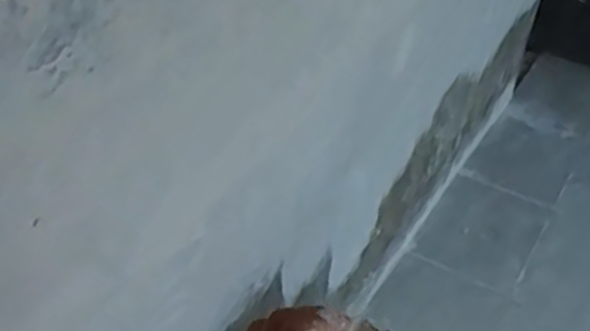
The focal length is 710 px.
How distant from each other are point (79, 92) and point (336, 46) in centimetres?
47.9

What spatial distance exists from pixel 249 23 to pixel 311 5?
130 mm

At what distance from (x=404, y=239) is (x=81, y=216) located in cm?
130.8

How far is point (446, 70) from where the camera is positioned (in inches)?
61.22

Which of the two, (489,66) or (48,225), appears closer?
(48,225)

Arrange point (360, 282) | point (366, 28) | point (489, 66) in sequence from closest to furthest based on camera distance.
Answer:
1. point (366, 28)
2. point (360, 282)
3. point (489, 66)

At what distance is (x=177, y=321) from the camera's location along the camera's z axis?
2.877 ft

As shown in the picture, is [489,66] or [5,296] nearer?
[5,296]

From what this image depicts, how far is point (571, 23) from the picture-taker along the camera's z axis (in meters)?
2.364

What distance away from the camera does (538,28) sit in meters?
2.404

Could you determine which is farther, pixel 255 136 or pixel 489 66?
pixel 489 66

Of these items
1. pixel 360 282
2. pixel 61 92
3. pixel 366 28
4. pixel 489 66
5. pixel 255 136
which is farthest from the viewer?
pixel 489 66

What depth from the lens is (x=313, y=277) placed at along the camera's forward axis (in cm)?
131.4

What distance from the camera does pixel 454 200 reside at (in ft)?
6.618

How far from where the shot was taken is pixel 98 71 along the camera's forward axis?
58.3cm

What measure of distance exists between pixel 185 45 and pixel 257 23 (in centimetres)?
12.3

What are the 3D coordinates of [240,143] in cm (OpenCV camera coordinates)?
(-6.5, -2.6, 84.6)

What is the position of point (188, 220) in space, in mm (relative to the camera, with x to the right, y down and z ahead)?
(-122, 63, 810)

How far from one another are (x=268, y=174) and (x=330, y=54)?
0.612ft

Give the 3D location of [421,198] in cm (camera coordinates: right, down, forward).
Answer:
(32.4, 8.6, 183.0)

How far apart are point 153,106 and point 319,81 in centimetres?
36.0

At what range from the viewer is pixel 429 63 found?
1424mm

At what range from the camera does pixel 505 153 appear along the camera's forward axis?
84.84 inches
